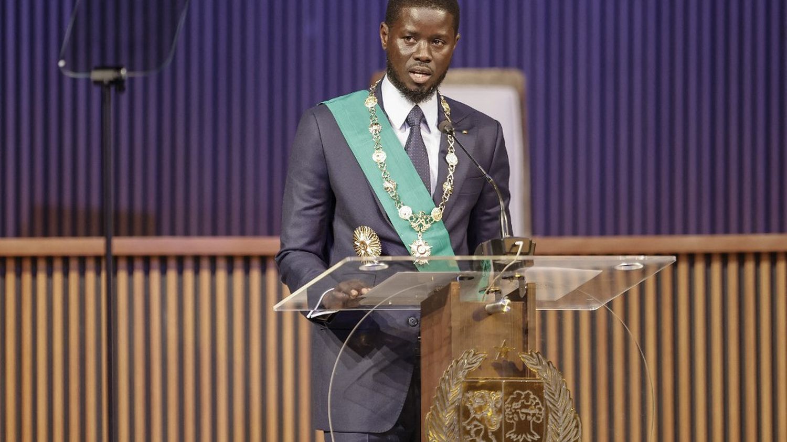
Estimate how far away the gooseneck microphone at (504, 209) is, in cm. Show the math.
Edges: (445, 118), (512, 237)
Real size parallel to the image plane ≈ 27.4 cm
Size in pixels = √((512 − 445)² + (237 − 118)²) = 137 px
Focal length ≈ 5830 px
Distance = focal length × real size / size in pixels = 5830 × 27.4 / 137 = 1166.0 cm
